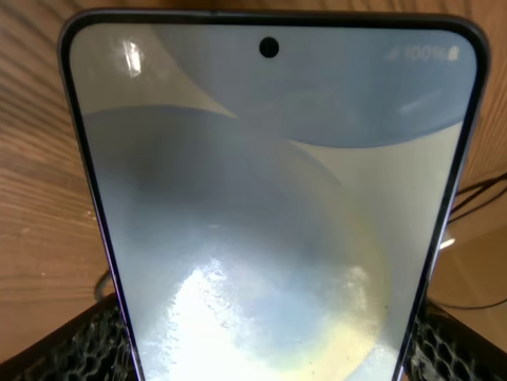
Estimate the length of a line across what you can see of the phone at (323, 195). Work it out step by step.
Actual size ≈ 7.5 cm
Edges: (92, 195), (452, 195)
Size in the image = 452 - 92 = 360 px
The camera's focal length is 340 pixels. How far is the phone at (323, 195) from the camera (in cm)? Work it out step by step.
Distance = focal length * actual size / size in the image = 340 * 7.5 / 360 = 7.1 cm
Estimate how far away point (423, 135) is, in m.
0.07
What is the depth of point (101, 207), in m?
0.07
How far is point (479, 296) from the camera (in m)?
0.87
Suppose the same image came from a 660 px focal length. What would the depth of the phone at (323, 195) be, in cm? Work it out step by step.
Distance = focal length * actual size / size in the image = 660 * 7.5 / 360 = 13.8 cm
